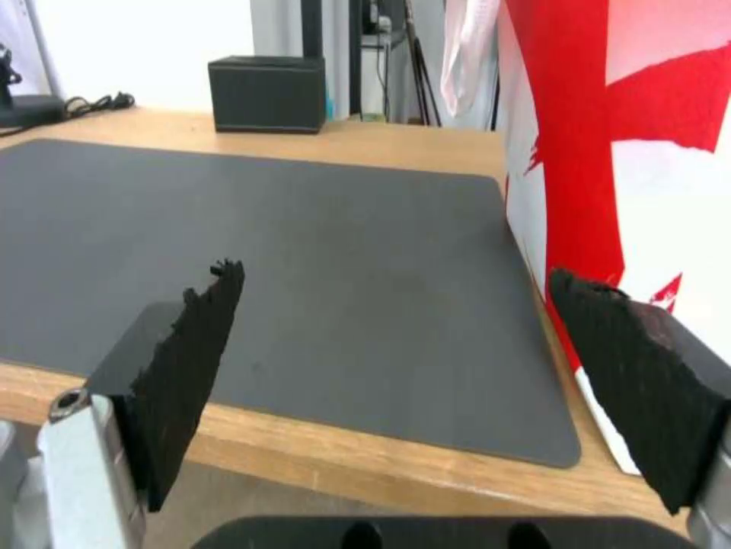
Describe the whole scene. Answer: A light wooden table is mostly covered by a bare dark grey mat, with a black box standing behind it and a dark object with a cable at the back left. A large red and white sheet or bag stands along the right side. The gripper's ragged black fingers reach in from the lower left and right.
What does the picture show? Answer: A gripper's two dark, worn fingers are held open over a wooden table with a large dark grey mat on it.
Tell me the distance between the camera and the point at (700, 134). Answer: The camera is separated from the point at (700, 134) by 6.0in.
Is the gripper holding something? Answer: No, there is nothing between its fingers.
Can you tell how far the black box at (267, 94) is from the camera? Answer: The black box at (267, 94) sits 27.1in from the camera.
